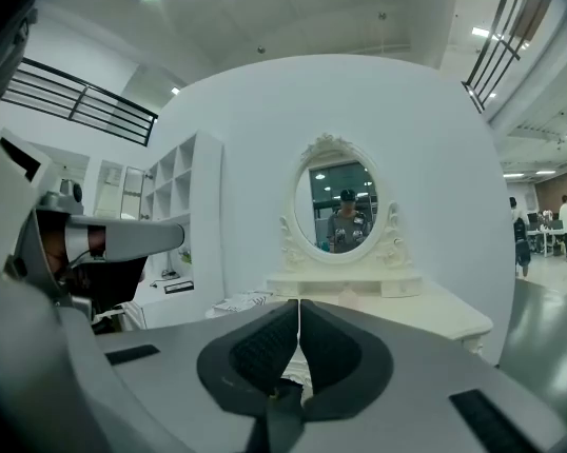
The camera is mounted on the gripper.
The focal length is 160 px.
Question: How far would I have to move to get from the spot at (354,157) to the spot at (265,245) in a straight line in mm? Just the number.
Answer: 737

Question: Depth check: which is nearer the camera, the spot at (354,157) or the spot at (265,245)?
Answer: spot at (354,157)

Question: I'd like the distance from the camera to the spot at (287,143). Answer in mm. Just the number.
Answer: 948

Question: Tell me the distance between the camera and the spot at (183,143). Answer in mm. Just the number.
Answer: 1155

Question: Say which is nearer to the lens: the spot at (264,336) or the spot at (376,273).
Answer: spot at (264,336)

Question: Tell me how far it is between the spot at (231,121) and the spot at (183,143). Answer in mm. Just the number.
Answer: 449

